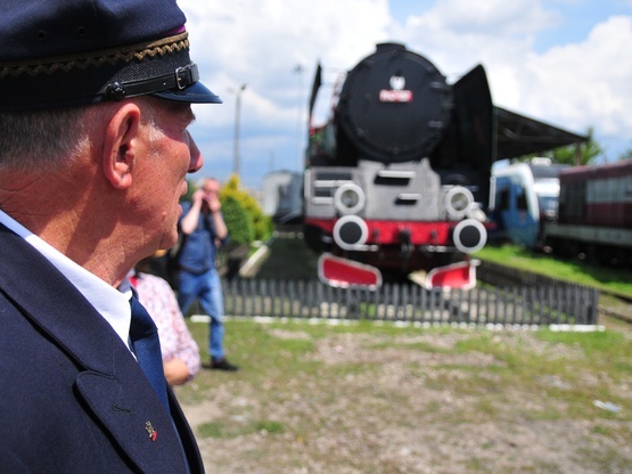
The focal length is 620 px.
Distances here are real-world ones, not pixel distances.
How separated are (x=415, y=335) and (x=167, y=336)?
18.9ft

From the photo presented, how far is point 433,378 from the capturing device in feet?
20.5

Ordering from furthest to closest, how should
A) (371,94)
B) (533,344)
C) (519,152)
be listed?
(519,152) > (371,94) > (533,344)

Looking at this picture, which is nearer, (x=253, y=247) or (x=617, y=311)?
(x=617, y=311)

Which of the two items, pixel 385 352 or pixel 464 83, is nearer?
pixel 385 352

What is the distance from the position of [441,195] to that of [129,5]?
8.98 metres

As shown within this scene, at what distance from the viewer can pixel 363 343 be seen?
761cm

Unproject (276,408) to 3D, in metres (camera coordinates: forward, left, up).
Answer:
(5.44, 0.35, -1.49)

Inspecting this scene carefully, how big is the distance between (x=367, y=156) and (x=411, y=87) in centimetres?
130

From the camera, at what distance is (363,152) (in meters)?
9.76

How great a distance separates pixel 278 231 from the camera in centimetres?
3142

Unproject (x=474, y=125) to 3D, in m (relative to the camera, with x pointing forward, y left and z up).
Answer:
(9.85, -2.54, 1.78)

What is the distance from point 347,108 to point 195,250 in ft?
14.7

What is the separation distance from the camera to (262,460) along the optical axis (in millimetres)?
4441

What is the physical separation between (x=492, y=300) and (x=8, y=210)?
33.0 feet

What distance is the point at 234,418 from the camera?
5.20 meters

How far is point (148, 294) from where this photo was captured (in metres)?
2.86

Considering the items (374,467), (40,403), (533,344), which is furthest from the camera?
(533,344)

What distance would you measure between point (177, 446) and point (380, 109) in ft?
29.6

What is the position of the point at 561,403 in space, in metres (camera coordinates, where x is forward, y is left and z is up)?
(5.64, -2.25, -1.52)

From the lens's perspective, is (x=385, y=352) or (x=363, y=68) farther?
(x=363, y=68)

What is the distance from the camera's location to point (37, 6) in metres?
1.03

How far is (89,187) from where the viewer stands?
1097 mm
